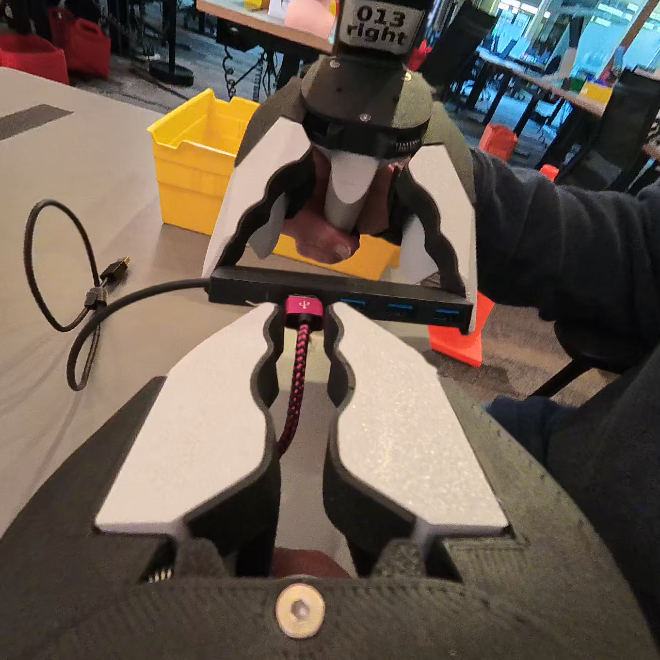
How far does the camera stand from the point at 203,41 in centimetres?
479.2

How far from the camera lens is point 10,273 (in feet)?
1.058

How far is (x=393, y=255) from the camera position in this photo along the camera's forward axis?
460mm

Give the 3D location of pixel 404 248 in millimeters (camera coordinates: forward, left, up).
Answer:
(240, -43, 49)

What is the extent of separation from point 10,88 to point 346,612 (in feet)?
2.870

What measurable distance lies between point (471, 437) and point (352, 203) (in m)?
0.185

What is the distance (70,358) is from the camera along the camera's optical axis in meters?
0.259

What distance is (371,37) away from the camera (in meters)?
0.214

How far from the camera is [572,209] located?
1.149ft

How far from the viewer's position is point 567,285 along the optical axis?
36.4 cm

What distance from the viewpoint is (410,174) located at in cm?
20.3

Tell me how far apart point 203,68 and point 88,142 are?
4203mm

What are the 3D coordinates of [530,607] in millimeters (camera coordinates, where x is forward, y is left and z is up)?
(54, -27, -38)

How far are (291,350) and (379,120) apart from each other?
203 mm

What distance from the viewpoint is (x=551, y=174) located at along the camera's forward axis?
49.44 inches

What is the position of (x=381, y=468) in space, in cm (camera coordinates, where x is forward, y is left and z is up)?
(7.2, -0.9, -2.5)

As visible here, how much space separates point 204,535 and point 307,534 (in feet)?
0.656

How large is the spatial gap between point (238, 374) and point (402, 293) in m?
0.092
